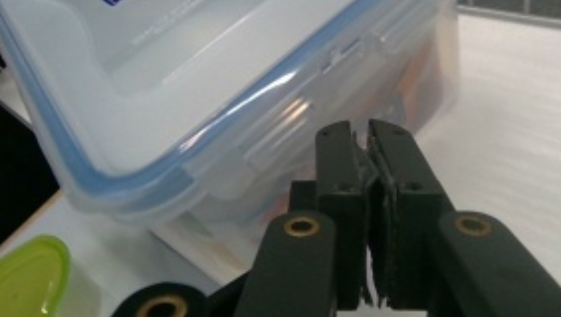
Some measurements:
Q1. Can you measure the spot at (510, 143) to the spot at (512, 195), in millimetres?
A1. 52 millimetres

Q2. How far is the spot at (542, 163) away from the spot at (415, 228), in millimetres?
A2. 314 millimetres

Q3. Tell me how far into the scene the spot at (510, 143) sits, measured from the camera. (in millimetres)
A3. 350 millimetres

Q4. Out of the spot at (496, 117) and the spot at (415, 228), which is closer in?
A4. The spot at (415, 228)

Q5. Looking at this photo, what's the depth of the spot at (518, 258), in millimetres?
A5. 63 millimetres

Q6. What distance separates the spot at (512, 195) from the camera, in millimetres?
A6. 323 millimetres

